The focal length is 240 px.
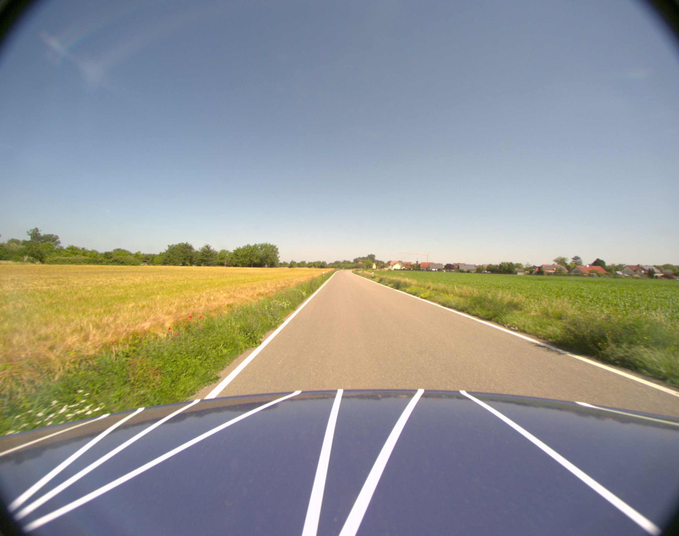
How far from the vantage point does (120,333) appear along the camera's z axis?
4.99m

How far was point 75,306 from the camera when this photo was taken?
29.0 ft

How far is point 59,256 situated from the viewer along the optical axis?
7044 cm

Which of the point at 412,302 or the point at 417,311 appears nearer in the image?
the point at 417,311

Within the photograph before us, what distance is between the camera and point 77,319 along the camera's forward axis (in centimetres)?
659

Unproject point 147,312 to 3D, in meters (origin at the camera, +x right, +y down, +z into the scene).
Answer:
(-6.00, 1.31, 7.39)

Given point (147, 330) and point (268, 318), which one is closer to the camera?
point (147, 330)

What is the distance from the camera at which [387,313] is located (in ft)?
28.5

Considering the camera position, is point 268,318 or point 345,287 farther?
point 345,287

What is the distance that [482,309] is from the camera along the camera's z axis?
767 centimetres

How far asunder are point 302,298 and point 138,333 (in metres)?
6.93

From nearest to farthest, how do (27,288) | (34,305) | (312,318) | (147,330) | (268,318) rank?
(147,330) < (268,318) < (312,318) < (34,305) < (27,288)

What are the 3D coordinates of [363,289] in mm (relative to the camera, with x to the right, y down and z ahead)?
(1758, 1438, 18474)

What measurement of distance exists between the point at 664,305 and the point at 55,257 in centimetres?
11550

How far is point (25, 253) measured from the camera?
71.0m

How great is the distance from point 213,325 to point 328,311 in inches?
172

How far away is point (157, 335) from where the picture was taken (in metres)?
4.81

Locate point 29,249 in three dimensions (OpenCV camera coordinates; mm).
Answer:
(-94041, -6335, 71961)

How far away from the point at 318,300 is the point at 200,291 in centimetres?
798

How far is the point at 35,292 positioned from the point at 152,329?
12550 mm

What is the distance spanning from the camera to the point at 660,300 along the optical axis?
18722mm

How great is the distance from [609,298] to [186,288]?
32.2 m

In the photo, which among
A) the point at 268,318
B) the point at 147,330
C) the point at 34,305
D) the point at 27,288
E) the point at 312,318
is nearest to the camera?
the point at 147,330
